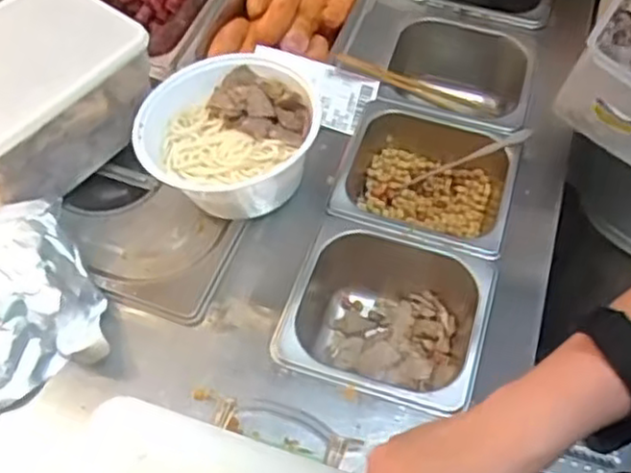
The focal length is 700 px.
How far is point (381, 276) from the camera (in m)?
0.619
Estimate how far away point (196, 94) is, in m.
0.630
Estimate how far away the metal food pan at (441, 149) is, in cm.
73.4
